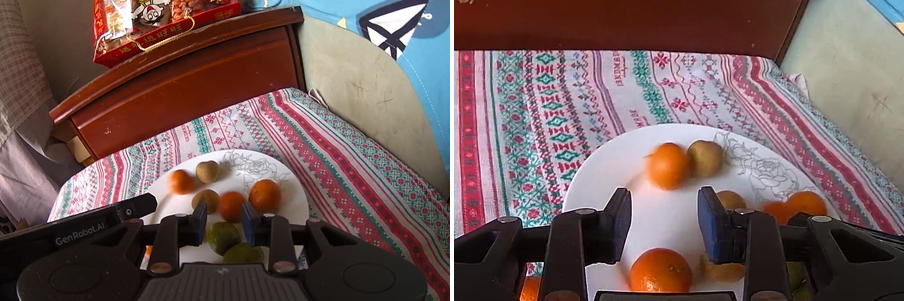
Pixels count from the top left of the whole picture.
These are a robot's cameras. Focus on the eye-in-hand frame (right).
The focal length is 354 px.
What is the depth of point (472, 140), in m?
0.221
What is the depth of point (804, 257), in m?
0.093
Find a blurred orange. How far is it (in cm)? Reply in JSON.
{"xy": [667, 166], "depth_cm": 22.8}
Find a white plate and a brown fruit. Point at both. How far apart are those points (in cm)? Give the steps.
White plate: pixel (614, 163), depth: about 23.2 cm
Brown fruit: pixel (704, 159), depth: about 24.4 cm
Difference across the image: about 6.2 cm
Depth difference = 24.4 - 23.2 = 1.2 cm
Distance = sqrt(difference across the image^2 + depth difference^2) = sqrt(6.2^2 + 1.2^2) = 6.3 cm
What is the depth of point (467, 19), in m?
0.255
